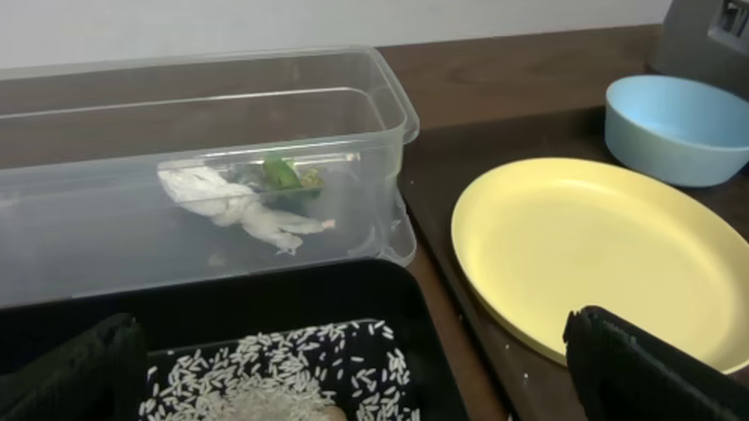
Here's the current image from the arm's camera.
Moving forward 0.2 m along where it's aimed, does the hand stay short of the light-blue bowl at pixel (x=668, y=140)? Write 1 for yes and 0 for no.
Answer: 1
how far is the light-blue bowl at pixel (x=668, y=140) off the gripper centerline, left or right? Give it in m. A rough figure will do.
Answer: 0.24 m right.
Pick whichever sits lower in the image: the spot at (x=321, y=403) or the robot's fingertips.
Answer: The spot at (x=321, y=403).
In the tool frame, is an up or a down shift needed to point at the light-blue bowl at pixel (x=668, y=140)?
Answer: Down.
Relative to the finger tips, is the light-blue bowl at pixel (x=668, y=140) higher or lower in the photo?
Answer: Higher.
